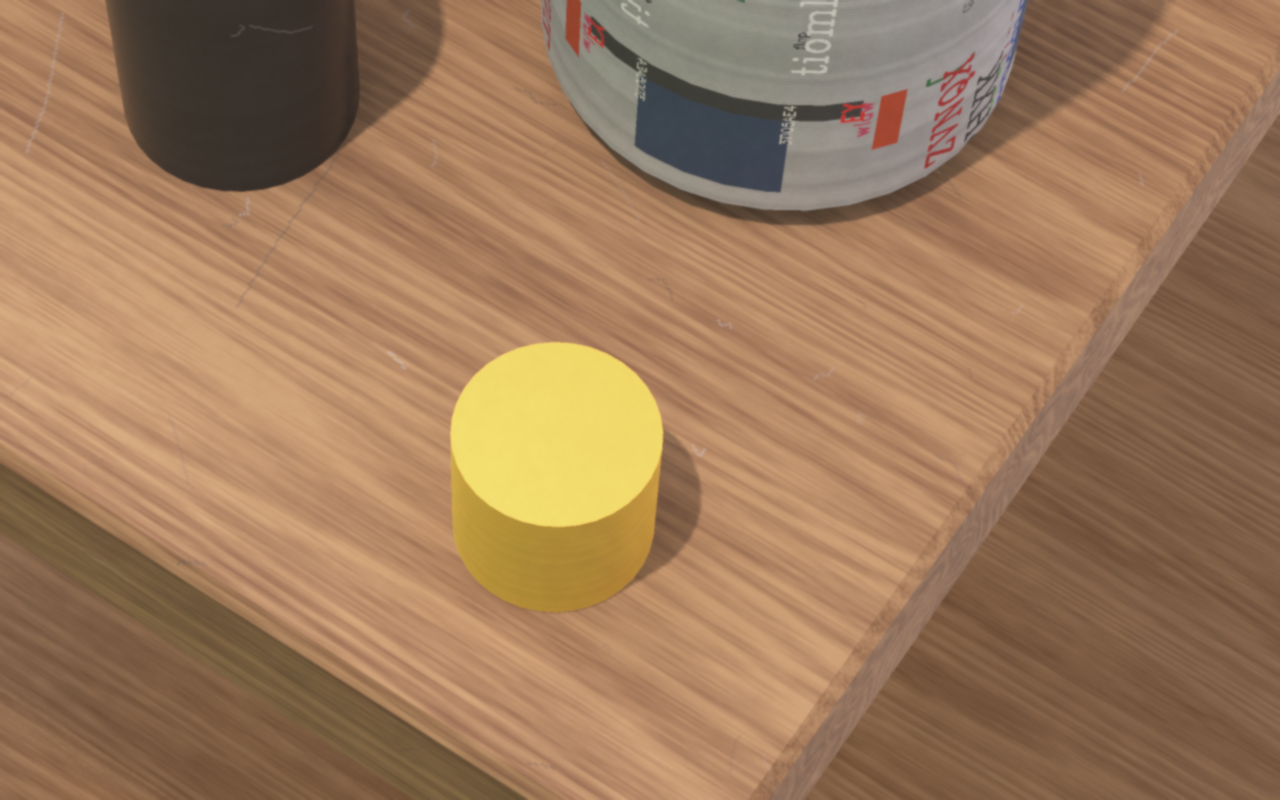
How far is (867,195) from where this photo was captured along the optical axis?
470 mm

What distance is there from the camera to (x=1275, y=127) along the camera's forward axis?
1.514m

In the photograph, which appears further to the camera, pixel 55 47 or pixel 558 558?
pixel 55 47

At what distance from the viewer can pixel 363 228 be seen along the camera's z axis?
472mm

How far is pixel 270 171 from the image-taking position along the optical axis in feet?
1.547

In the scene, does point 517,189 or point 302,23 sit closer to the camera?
point 302,23

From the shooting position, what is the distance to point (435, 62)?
0.488m

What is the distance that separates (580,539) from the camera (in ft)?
1.388

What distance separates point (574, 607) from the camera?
0.440 metres

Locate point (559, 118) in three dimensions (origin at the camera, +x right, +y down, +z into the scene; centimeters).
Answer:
(-1.2, -4.3, 48.4)

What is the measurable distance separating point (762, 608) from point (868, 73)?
7.6 centimetres

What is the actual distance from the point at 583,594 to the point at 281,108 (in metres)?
0.085

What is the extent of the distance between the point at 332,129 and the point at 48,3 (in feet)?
0.174

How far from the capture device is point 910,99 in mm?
452

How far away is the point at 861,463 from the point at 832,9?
6.8 centimetres

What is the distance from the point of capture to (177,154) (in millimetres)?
469

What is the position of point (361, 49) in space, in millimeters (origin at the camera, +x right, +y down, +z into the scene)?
(-43, -54, 489)

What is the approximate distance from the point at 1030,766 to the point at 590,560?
937mm

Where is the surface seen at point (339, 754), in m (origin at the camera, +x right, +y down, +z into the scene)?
(-0.126, 0.149, 1.330)

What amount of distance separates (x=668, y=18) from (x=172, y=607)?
11.0 centimetres
